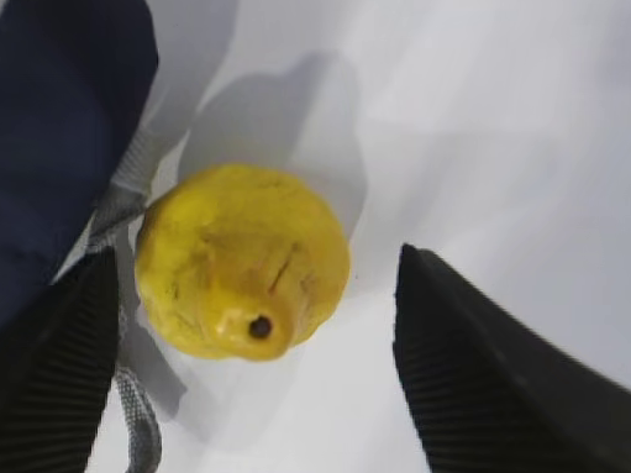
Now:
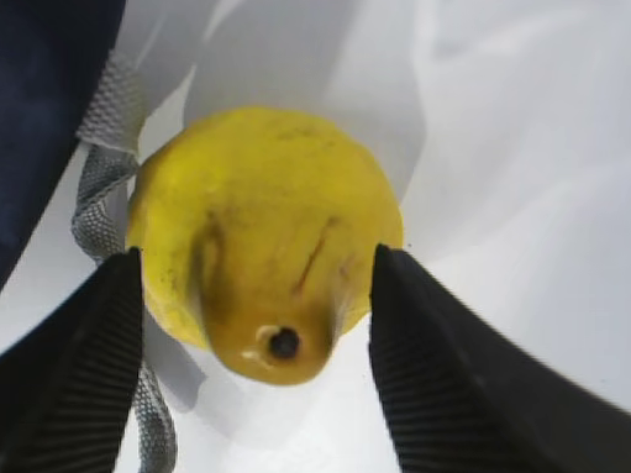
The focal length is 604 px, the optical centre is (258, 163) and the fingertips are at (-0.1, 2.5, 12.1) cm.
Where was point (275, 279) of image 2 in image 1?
[254, 284]
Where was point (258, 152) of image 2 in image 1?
[241, 196]
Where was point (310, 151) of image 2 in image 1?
[280, 196]
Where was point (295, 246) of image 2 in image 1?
[269, 263]
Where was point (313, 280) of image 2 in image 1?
[281, 287]
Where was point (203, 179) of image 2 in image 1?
[198, 216]
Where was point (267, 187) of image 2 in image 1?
[248, 221]
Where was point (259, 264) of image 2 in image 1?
[242, 274]
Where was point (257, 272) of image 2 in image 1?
[240, 279]
